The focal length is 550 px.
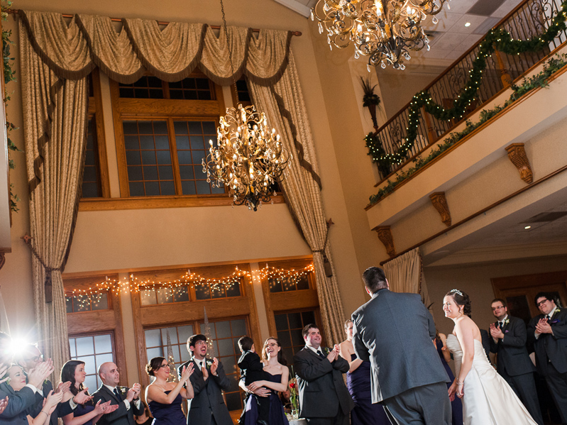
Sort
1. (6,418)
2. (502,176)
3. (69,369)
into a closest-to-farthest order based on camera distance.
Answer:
(6,418) < (69,369) < (502,176)

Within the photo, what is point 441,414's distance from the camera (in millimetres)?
3492

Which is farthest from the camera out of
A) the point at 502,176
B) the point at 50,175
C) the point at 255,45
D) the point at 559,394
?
the point at 255,45

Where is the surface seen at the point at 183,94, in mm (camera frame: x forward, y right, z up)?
(10441, -1908, 2246)

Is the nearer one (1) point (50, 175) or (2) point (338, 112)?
(1) point (50, 175)

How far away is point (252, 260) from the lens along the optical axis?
9.44 meters

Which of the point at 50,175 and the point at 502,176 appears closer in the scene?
the point at 502,176

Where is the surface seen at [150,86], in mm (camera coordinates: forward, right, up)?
(10247, -2483, 2364)

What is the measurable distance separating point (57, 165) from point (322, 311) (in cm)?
493

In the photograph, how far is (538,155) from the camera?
6521 mm

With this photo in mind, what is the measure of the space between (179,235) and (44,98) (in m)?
3.09

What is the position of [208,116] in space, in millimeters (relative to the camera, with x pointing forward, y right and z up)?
(10331, -1419, 1821)

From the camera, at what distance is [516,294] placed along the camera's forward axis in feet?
35.9

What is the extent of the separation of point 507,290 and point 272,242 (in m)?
4.92

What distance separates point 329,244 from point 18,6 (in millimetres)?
6707

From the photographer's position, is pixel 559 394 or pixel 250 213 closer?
pixel 559 394

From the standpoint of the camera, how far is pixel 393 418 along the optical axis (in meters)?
3.63

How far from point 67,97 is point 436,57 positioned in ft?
24.4

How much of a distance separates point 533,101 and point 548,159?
0.72m

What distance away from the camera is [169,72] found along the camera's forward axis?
9559 millimetres

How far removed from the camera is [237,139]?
6.40 metres

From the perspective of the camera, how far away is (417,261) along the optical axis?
8.55 m

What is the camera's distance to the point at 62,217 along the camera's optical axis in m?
8.43
